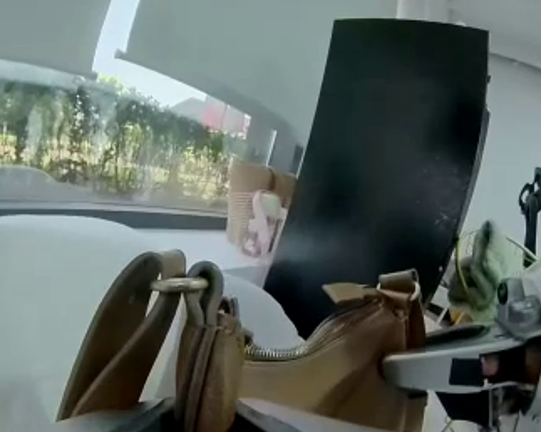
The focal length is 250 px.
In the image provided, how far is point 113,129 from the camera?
0.62 meters

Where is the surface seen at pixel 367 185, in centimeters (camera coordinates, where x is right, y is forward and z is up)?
(20.9, 56.4, 7.0)

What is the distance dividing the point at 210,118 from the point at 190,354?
2.903ft

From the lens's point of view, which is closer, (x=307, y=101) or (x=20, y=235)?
(x=20, y=235)

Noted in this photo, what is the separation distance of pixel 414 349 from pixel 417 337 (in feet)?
0.04

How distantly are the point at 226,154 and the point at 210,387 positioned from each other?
957mm

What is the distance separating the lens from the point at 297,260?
0.63 metres

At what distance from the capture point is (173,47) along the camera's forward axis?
1.773 ft

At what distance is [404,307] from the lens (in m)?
0.19

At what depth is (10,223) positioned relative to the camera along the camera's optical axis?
0.16 meters

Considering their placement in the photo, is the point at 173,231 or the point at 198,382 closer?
the point at 198,382

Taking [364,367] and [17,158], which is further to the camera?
[17,158]

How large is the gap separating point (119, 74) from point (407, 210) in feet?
2.29

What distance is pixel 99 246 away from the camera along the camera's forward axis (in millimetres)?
228

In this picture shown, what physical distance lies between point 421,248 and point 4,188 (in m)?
0.94

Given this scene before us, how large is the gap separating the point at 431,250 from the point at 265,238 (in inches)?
15.77

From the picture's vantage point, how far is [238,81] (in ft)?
2.39

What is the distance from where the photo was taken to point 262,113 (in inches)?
33.56

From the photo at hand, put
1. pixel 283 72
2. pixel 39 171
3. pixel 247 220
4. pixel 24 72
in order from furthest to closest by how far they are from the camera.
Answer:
pixel 283 72, pixel 247 220, pixel 39 171, pixel 24 72

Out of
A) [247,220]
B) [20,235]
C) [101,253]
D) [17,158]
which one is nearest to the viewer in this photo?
[20,235]

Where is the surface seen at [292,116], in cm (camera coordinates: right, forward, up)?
(9.1, 99.2, 37.9)

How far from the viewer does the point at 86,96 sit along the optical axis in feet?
1.68

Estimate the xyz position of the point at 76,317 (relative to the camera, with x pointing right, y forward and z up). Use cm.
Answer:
(-18.1, 17.7, -9.1)
